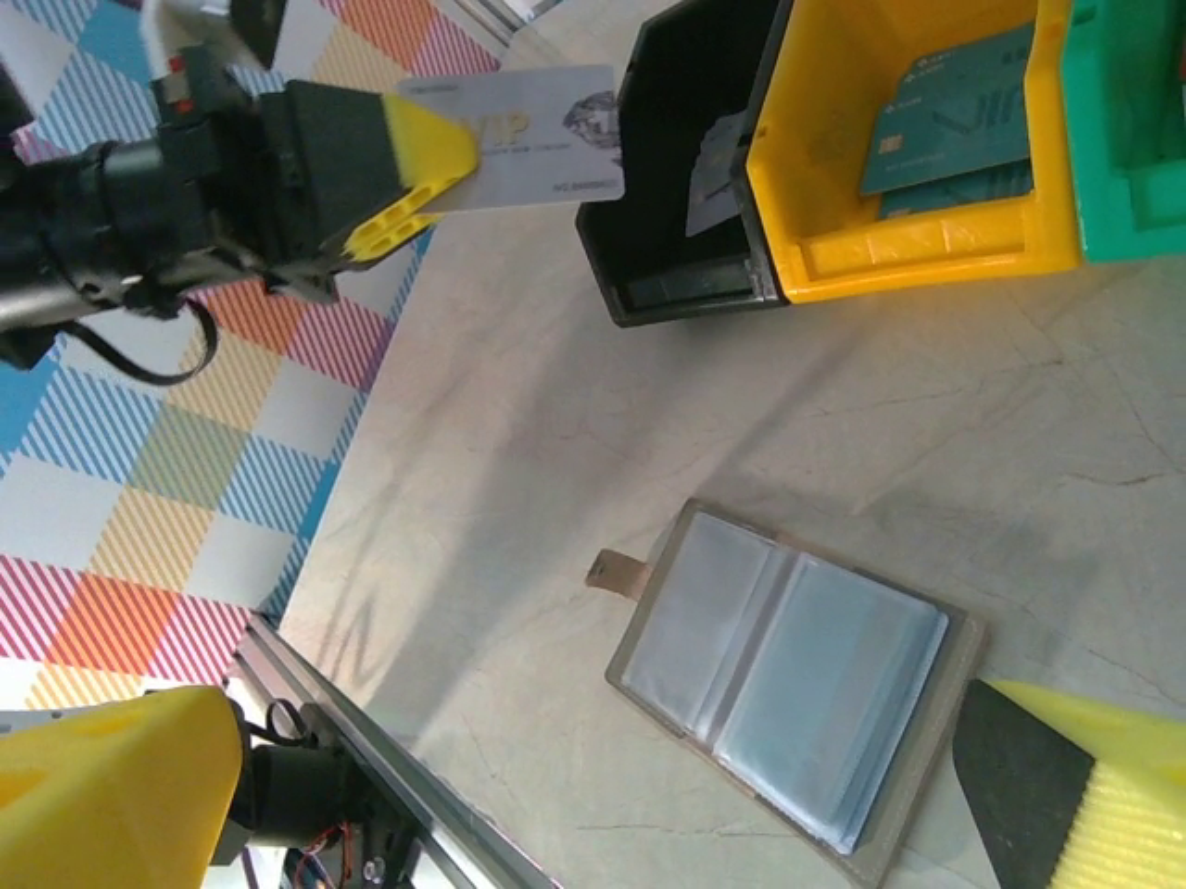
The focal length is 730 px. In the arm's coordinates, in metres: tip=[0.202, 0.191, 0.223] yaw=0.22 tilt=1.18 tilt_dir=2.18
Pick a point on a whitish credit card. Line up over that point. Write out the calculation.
Whitish credit card: at (542, 121)
Going straight down, the gripper lands at: (1071, 825)
Error right in the picture ≈ -0.064 m
Error up in the picture ≈ 0.241 m
Picture right, in the arm's axes = (cos(yaw), sin(yaw)) = (cos(0.22), sin(0.22)) = (0.976, 0.218)
Picture up, in the arm's axes = (-sin(yaw), cos(yaw)) = (-0.218, 0.976)
Move = error right × picture right + error up × picture up = -0.064 × (0.976, 0.218) + 0.241 × (-0.218, 0.976) = (-0.115, 0.221) m
Target = tip + move = (0.202, 0.191) + (-0.115, 0.221) = (0.087, 0.412) m
Distance to move = √((-0.115)² + 0.221²) = 0.249 m
Already lined up (within 0.02 m)? 0.249 ≥ 0.02, so no
